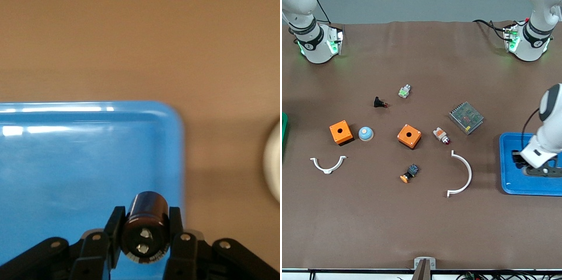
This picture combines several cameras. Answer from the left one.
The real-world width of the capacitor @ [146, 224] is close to 2.7 cm.
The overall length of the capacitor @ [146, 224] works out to 4.9 cm.
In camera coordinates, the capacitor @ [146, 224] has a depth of 12.5 cm.
